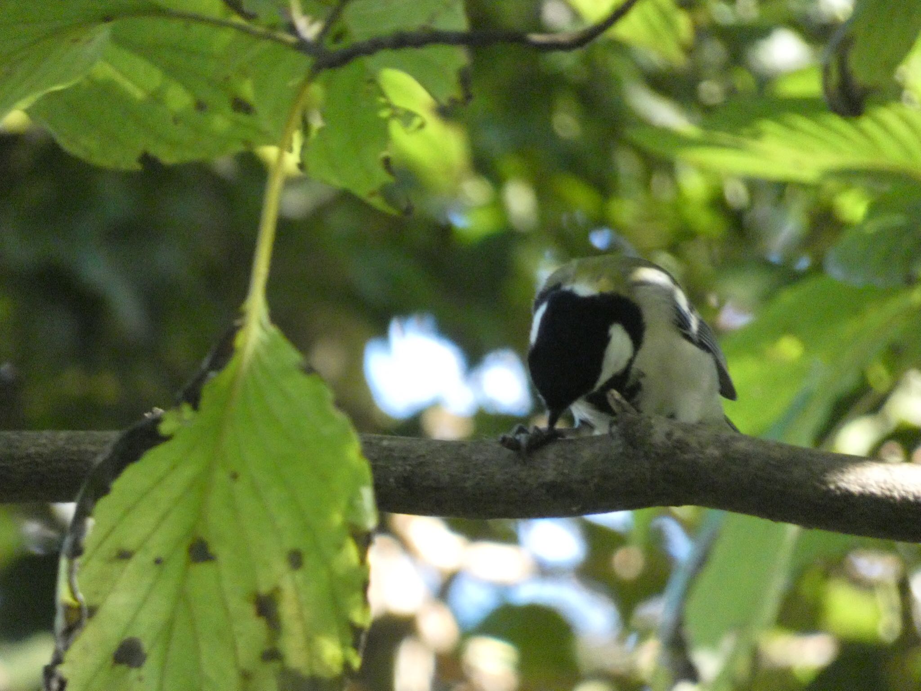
Question: Which is at a greater distance from the camera, the point at (271,493) or the leaf with holes seen at (349,133)?
Answer: The leaf with holes seen at (349,133)

Question: quick q: the leaf stem seen at (268,231) farther from cam than the point at (764,538)? Answer yes or no.
Answer: No

Question: For this image, determine the depth of the point at (912,486). Measure in cm.
Answer: 37 cm

